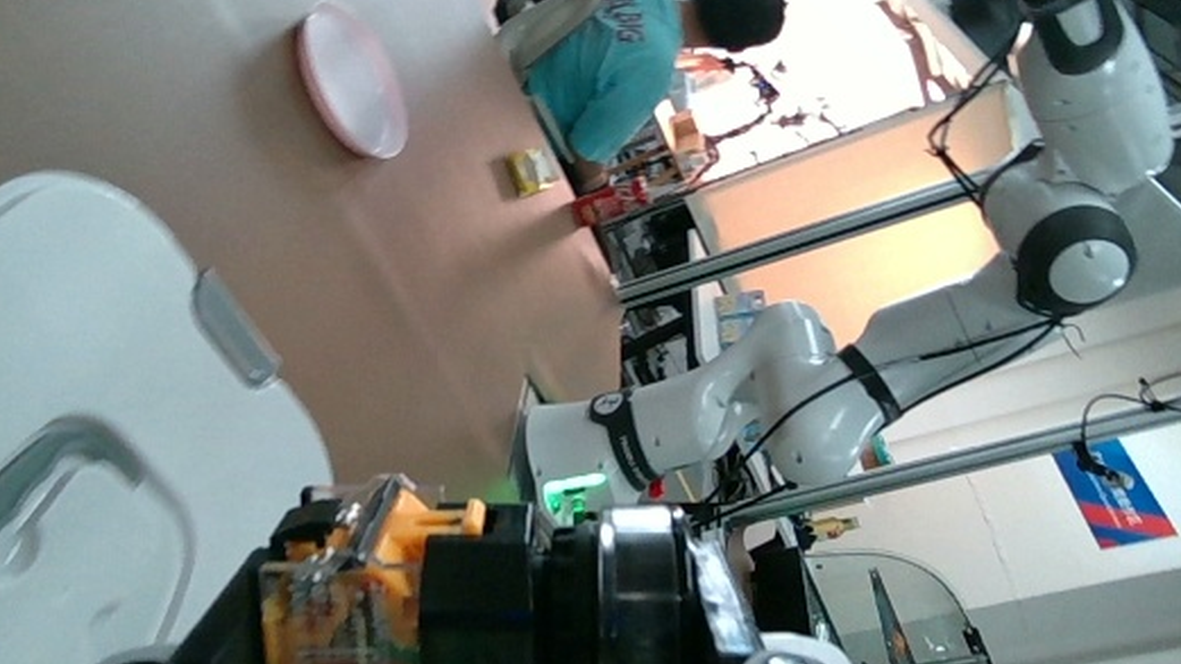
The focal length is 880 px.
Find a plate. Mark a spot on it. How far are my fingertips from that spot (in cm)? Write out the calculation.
Where the fingertips would meet: at (489, 579), depth ≈ 16.4 cm
Plate: at (347, 73), depth ≈ 99.4 cm
Forward = object depth - fingertip depth = 99.4 - 16.4 = 83.0 cm
Right of the fingertips ≈ -21.2 cm
Down from the fingertips ≈ -25.9 cm
Straight-line distance = sqrt(forward^2 + right^2 + down^2) = sqrt(83.0^2 + (-21.2)^2 + (-25.9)^2) = 89.5 cm
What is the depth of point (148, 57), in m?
0.687
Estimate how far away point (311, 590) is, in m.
0.124
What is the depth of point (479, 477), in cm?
98.1
